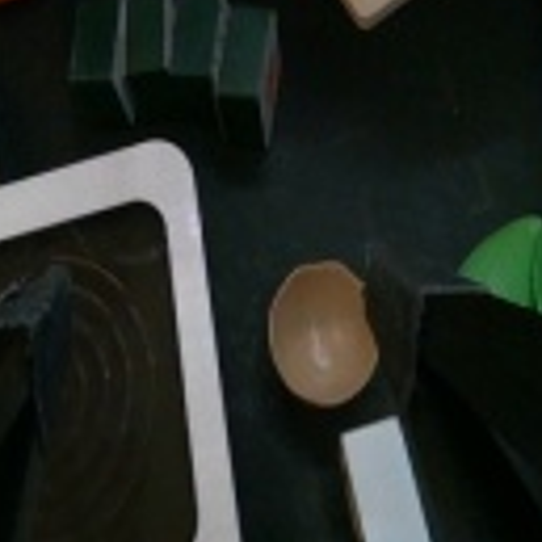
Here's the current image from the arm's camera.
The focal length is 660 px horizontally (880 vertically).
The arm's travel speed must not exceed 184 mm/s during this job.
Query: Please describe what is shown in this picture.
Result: A dark work surface is seen between two open gripper fingers, with a light brown piece resembling half an eggshell, a white-framed dark panel, a row of dark green blocks, a white block and a bright green object partly in view.
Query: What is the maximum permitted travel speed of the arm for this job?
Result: 184 mm/s
Query: Distance to the surface at (x=510, y=203) exceeds distance to the scale @ (x=207, y=367) by how much? A rough figure will do.
Result: The gap is 5 centimetres.
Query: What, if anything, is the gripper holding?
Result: Nothing.
Query: The surface at (x=422, y=434) is how far from the camera? A rough figure will do.
Result: 13 centimetres or so.
Query: Which one is more in the foreground, the surface at (x=178, y=258) or the surface at (x=388, y=144)?
Result: I'd say the surface at (x=178, y=258).
